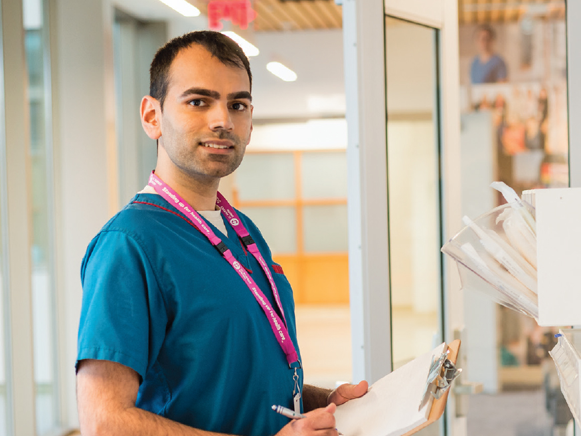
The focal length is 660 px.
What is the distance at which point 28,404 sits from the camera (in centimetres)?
460

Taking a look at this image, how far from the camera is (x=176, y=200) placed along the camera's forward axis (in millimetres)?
1321

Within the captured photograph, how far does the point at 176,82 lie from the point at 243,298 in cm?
46

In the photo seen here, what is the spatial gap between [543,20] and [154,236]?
2.37 metres

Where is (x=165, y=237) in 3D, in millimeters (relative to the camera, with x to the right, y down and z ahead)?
(-232, 36, 1219)

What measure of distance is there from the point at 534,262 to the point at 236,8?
20.6 ft

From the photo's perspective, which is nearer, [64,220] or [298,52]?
[64,220]

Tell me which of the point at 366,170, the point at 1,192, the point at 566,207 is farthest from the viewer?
the point at 1,192

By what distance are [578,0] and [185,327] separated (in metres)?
1.47

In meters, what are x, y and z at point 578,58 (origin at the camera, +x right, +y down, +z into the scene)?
(0.84, -0.46, 1.92)

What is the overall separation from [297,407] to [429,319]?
1.00 meters

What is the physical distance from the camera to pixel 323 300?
10.0 m

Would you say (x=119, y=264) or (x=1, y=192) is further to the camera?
(x=1, y=192)

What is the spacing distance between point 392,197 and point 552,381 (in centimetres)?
129

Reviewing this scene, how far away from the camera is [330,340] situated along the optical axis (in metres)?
8.36

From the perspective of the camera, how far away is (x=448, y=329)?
2.15 m

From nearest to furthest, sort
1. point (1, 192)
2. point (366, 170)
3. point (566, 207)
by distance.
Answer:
point (566, 207) → point (366, 170) → point (1, 192)

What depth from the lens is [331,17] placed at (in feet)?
27.2

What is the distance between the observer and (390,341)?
6.74 ft

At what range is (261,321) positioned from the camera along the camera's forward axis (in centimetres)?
129

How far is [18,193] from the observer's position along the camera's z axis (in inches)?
177

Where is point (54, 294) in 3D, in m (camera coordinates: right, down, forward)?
(-1.82, 0.59, 5.06)

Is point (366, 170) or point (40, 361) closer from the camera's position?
point (366, 170)
